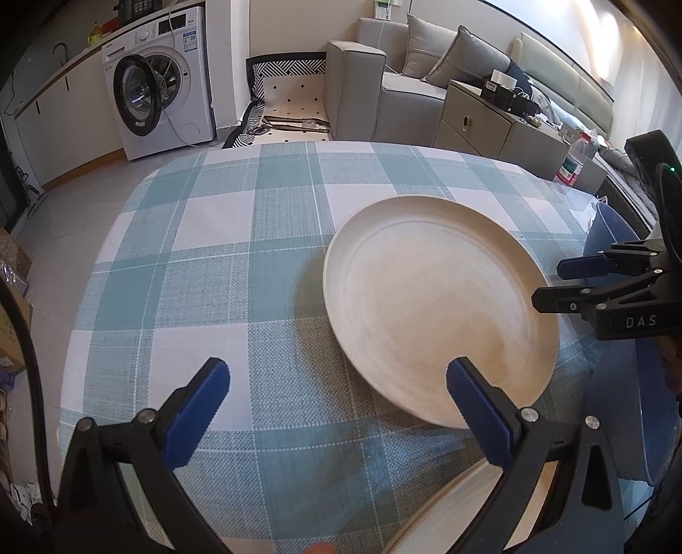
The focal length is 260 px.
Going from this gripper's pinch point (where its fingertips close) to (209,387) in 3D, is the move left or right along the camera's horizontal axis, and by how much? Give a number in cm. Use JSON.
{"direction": "left", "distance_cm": 5.0}

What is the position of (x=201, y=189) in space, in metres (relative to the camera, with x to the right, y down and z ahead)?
(-0.153, -0.104, 0.250)

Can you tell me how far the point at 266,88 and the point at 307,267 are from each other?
6.104 ft

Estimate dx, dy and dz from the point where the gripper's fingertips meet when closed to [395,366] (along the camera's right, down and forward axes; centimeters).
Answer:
(3.7, 1.9, 2.9)

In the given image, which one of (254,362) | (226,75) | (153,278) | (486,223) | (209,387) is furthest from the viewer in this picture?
(226,75)

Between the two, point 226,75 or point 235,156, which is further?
point 226,75

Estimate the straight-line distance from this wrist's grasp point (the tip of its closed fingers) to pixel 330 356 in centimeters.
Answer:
3.5

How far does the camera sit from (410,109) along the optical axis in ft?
3.279

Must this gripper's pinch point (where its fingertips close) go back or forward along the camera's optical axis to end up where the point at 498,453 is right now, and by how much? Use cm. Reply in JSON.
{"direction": "back", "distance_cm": 7.2}

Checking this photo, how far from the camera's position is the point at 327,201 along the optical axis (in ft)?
0.815

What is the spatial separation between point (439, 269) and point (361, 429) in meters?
0.140

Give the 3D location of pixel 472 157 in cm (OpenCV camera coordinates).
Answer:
(22.0, -20.6, 35.6)

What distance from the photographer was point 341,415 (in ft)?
0.465

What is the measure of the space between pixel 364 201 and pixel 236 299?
0.510ft

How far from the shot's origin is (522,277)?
200 mm

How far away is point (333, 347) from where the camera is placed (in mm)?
166

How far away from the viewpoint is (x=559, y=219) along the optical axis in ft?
0.981

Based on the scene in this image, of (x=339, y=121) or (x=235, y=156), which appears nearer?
(x=235, y=156)

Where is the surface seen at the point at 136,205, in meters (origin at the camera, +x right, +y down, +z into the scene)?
(-0.243, -0.092, 0.233)

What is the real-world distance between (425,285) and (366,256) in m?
0.052

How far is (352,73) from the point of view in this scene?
33.19 inches

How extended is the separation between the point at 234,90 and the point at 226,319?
1416 mm

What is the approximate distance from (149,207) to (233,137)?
1.216 meters

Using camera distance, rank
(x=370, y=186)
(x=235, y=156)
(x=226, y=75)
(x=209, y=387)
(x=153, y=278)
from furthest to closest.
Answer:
(x=226, y=75) > (x=235, y=156) > (x=370, y=186) > (x=153, y=278) > (x=209, y=387)

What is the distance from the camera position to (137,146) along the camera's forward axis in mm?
1028

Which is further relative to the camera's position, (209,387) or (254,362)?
(254,362)

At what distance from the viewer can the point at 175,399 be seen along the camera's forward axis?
0.233 ft
